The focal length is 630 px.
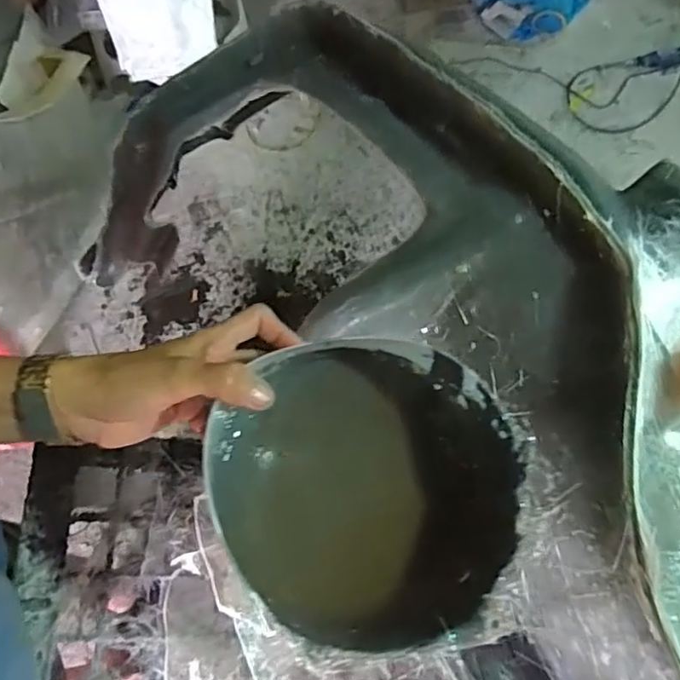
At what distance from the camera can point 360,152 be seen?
165.6cm

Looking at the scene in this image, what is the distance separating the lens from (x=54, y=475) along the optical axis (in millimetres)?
633

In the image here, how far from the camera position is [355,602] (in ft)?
1.367

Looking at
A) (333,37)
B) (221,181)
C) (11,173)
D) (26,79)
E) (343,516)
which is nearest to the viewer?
(343,516)

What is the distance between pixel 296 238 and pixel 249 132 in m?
0.383

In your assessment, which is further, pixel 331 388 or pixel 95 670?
pixel 95 670

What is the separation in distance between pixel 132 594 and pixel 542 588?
1.269 feet

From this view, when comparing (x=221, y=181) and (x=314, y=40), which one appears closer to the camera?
(x=314, y=40)

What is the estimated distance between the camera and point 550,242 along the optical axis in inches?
19.48

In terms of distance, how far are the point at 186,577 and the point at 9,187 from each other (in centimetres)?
96.9

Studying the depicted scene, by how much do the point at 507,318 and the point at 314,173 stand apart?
128.3 cm

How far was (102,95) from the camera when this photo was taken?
1.743 metres

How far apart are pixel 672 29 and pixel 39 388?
2195 mm

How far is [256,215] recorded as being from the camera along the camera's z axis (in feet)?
5.400

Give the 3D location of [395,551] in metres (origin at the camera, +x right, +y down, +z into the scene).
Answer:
(0.037, 0.142, 0.422)

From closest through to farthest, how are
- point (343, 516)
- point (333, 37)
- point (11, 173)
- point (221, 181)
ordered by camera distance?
point (343, 516)
point (333, 37)
point (11, 173)
point (221, 181)

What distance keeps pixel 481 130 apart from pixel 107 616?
563mm

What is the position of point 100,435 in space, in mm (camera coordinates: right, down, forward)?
(-142, 56, 376)

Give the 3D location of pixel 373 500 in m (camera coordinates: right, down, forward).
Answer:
(0.023, 0.111, 0.436)

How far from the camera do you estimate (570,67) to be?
6.007ft

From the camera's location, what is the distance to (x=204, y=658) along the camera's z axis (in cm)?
59.6

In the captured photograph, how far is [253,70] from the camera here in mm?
678

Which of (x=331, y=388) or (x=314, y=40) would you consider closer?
(x=331, y=388)
